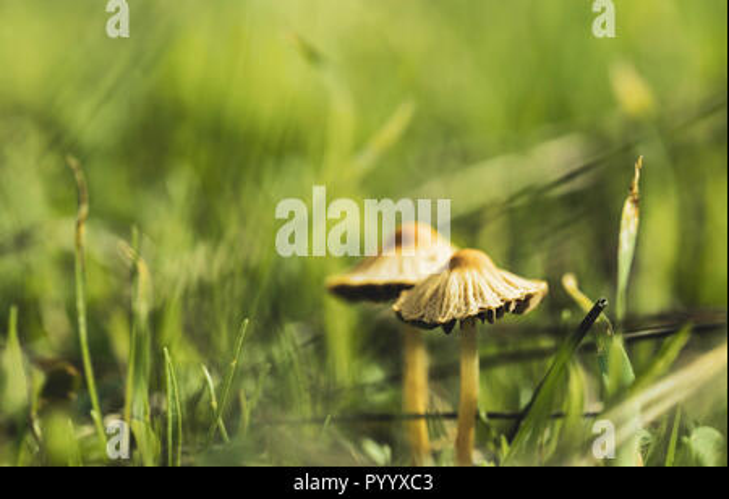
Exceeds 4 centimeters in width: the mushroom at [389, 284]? no
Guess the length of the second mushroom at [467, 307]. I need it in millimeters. 35 millimeters
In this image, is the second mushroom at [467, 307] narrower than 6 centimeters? yes
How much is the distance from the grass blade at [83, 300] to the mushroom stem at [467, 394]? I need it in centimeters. 6.8 centimeters
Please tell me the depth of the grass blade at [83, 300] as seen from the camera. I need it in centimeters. 20.5 centimeters
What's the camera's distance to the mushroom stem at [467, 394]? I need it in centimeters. 19.5 centimeters
